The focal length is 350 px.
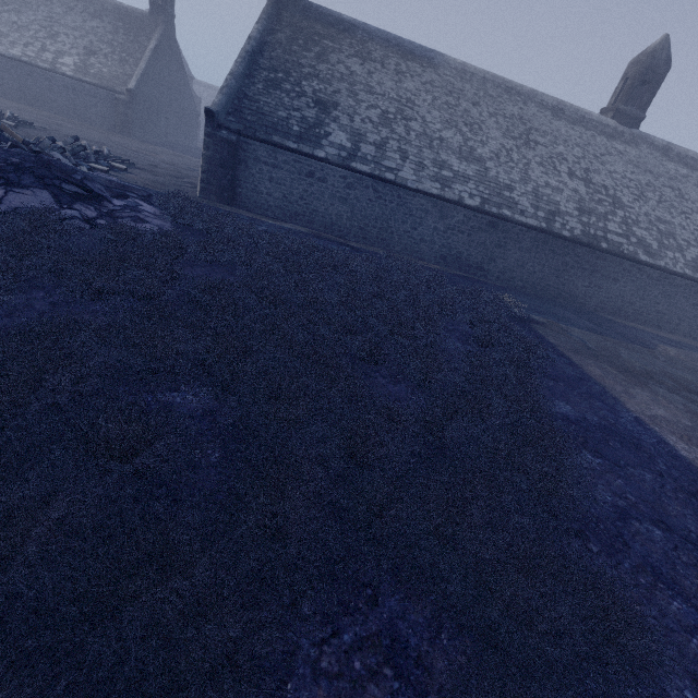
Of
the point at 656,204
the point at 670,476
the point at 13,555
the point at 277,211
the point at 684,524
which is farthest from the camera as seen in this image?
the point at 656,204

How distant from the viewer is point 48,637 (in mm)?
1835

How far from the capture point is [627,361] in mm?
11203

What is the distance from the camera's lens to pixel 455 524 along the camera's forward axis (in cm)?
329

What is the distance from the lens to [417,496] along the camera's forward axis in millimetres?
3205

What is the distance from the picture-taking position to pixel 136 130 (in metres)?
27.8

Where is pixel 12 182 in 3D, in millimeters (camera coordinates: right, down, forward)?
(-7697, -3805, 7984)

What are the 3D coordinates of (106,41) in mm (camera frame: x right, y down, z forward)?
(-18936, -23958, 27234)

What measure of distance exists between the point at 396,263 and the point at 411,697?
11930mm

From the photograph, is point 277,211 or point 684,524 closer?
point 684,524

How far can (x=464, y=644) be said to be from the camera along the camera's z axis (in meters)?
2.56

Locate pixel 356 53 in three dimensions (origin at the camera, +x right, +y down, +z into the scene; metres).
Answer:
(0.34, -13.96, 16.52)

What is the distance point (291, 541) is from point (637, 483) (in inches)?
215

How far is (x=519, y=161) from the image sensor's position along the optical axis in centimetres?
1670

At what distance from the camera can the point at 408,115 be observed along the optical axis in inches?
632

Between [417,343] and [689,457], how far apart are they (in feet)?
18.0

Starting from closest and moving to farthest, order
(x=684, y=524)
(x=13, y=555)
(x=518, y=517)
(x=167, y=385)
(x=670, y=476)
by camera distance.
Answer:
(x=13, y=555)
(x=518, y=517)
(x=167, y=385)
(x=684, y=524)
(x=670, y=476)

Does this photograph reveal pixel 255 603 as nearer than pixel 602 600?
Yes

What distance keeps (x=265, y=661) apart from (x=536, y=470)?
345 centimetres

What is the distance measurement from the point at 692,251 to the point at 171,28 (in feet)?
135

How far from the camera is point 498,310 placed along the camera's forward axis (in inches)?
446

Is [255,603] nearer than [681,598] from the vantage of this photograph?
Yes

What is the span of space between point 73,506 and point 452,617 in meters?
2.88
